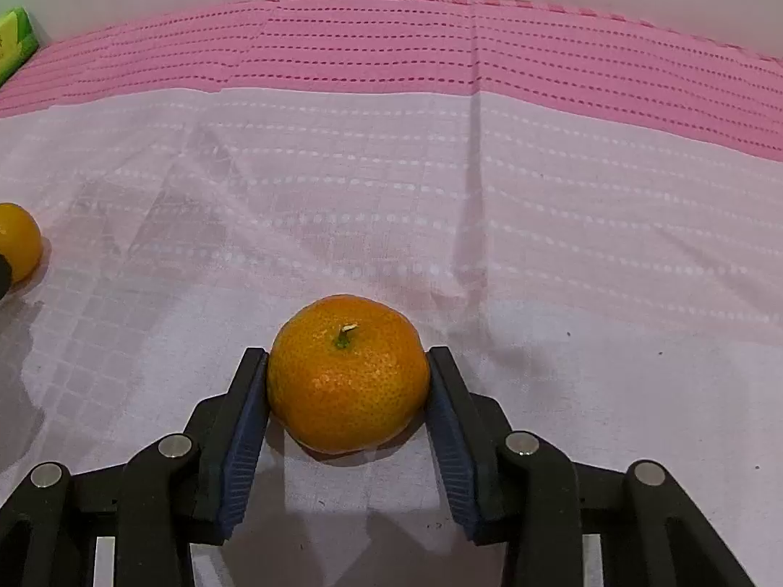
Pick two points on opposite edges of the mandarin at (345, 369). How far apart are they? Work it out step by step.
Real size ≈ 3.8 cm
Edge pixels: (331, 295), (362, 450)
Apparent size = sqrt((362 - 331)^2 + (450 - 295)^2) = 158 px
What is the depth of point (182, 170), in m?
0.194
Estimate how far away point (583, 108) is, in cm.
20.0
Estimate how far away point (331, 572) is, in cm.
9.0
